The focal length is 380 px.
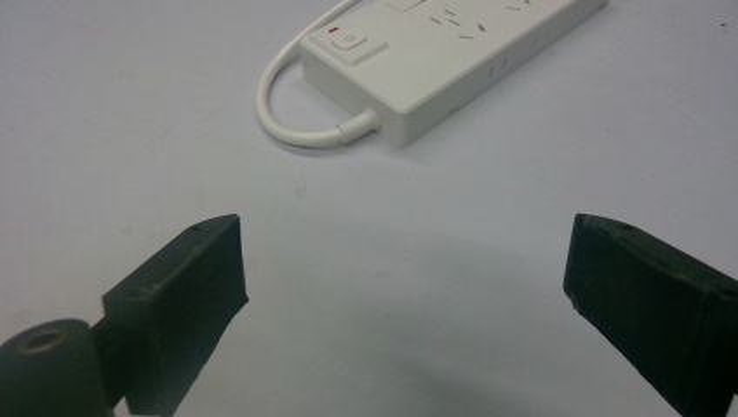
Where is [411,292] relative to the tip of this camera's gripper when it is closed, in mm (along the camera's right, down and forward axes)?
(9, 25, 40)

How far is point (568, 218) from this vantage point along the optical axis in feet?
0.566

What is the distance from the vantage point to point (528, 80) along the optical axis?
23.0 centimetres

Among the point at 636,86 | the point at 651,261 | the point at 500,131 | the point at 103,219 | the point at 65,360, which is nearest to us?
the point at 65,360

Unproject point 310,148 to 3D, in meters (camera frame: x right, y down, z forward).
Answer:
(-0.030, -0.032, 0.199)

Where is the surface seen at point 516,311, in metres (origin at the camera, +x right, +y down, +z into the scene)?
(0.058, 0.040, 0.147)

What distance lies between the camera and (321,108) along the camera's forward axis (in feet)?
0.713

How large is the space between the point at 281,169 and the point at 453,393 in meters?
0.127

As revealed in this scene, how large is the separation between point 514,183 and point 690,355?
0.414ft

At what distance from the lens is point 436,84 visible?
0.189m

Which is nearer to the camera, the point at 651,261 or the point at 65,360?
the point at 65,360

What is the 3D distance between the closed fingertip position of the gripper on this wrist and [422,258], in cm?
5.3

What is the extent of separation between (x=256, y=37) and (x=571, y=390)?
0.885ft

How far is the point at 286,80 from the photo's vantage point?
23.2cm

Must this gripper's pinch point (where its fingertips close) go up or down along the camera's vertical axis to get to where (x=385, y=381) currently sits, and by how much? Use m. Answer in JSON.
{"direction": "down", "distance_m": 0.053}

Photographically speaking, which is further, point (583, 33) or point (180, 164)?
point (583, 33)

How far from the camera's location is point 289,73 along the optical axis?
0.235 meters

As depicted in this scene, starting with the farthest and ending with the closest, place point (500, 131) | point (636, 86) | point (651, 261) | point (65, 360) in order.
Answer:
point (636, 86), point (500, 131), point (651, 261), point (65, 360)

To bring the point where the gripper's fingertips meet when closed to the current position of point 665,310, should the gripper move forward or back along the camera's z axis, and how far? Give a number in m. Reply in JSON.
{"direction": "back", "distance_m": 0.044}

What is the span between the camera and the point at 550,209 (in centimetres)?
17.5

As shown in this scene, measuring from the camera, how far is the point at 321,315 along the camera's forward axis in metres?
0.147

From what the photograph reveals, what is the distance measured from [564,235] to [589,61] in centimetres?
14.0

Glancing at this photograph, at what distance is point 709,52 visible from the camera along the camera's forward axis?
244 mm

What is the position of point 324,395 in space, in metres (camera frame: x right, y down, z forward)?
(-0.015, 0.065, 0.131)

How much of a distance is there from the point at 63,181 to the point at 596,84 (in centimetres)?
30.1

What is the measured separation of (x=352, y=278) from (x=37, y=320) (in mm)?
124
